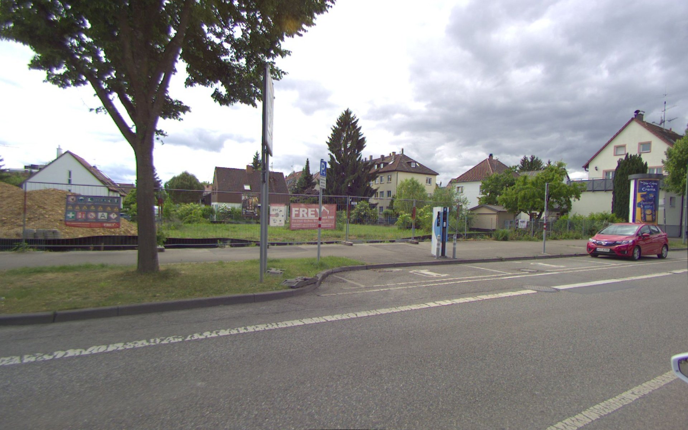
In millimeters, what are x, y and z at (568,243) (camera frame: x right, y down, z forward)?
(11790, 1313, 18751)

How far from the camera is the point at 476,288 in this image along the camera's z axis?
7494 millimetres

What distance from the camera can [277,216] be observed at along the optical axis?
13.4 m

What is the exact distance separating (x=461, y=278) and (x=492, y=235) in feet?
42.0

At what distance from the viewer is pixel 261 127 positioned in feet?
22.5

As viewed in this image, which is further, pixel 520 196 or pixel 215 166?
pixel 215 166

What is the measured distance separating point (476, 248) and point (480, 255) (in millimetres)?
2040

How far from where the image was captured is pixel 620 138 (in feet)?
118

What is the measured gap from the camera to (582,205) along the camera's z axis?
36.0 m

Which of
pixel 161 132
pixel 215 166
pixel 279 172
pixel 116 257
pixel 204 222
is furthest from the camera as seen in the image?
pixel 279 172

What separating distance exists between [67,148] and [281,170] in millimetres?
31474

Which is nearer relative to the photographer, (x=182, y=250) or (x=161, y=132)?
(x=161, y=132)

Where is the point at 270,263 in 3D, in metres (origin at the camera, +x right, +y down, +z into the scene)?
(-1.84, 1.06, 8.53)

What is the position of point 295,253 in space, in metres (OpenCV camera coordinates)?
(-1.64, 1.12, 11.35)

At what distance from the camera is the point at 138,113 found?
21.7 ft

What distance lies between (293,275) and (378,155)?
6959 centimetres

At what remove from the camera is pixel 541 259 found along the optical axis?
13.0 meters

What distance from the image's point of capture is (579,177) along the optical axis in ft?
118

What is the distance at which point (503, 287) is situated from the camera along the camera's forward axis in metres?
7.58

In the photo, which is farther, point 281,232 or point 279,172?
point 279,172

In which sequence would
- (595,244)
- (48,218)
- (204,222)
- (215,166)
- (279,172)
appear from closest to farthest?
1. (595,244)
2. (48,218)
3. (204,222)
4. (215,166)
5. (279,172)

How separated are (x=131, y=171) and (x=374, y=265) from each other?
653 centimetres

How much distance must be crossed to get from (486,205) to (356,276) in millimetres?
31517
